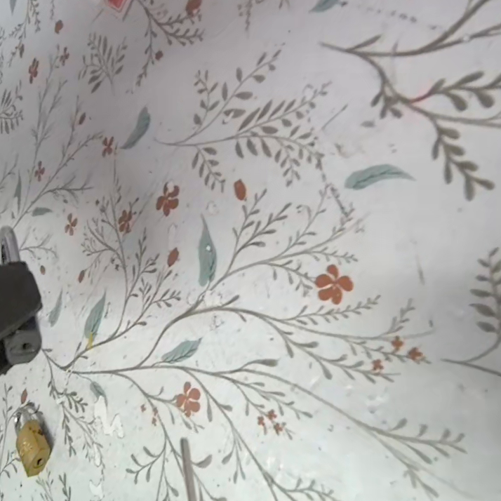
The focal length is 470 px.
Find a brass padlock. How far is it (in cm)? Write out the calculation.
Position in the image: (30, 438)
Opposite edges: (21, 406), (40, 472)
Size in the image = sqrt((40 - 21)**2 + (472 - 406)**2) = 69 px
Real size ~ 4.4 cm
Depth = focal length * real size / size in the image = 470 * 4.4 / 69 = 30.0 cm
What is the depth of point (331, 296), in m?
0.178
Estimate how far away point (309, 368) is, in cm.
18.2
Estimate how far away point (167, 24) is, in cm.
25.5
